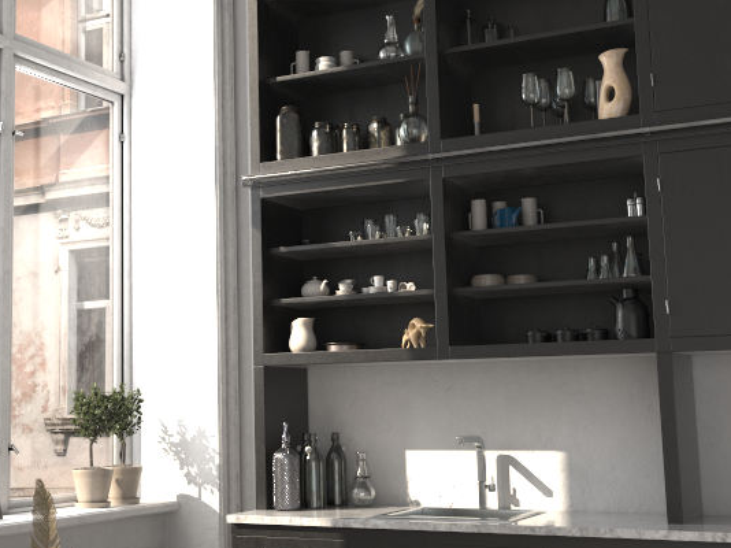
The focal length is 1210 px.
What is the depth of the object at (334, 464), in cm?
510.9
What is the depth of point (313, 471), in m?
4.943
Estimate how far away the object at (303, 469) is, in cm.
510.8
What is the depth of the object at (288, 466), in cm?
492.1
